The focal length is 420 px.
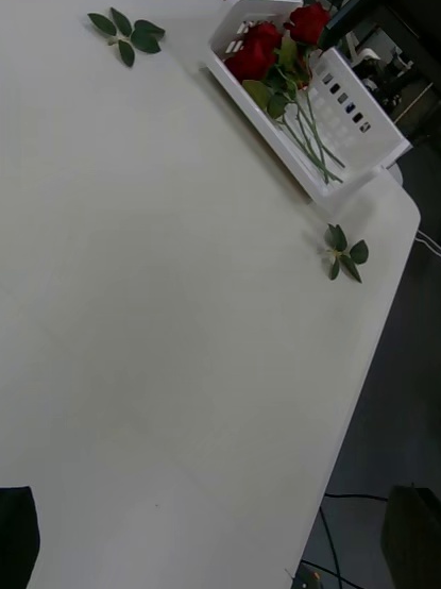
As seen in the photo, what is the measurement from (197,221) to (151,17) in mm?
423

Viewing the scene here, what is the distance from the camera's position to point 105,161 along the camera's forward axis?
51.0 cm

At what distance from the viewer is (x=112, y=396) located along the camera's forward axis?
1.276ft

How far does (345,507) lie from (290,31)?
154.4 centimetres

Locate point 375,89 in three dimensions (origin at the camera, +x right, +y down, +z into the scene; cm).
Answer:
(40.9, -54.0, 109.5)

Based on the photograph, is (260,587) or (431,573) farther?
(260,587)

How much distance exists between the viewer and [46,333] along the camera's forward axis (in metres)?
0.378

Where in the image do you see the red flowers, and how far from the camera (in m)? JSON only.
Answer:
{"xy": [264, 49], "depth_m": 0.717}

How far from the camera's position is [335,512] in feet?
4.976

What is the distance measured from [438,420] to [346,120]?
5.869 feet

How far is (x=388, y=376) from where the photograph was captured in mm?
2017

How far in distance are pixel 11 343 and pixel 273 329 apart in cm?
31.9

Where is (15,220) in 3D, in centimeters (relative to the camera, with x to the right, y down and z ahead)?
(-20.4, -7.3, 40.8)

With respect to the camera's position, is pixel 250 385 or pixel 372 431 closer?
pixel 250 385

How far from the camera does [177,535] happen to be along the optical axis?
1.210ft

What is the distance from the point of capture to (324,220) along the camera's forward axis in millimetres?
750

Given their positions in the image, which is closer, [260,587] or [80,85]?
[260,587]

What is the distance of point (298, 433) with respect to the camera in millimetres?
500
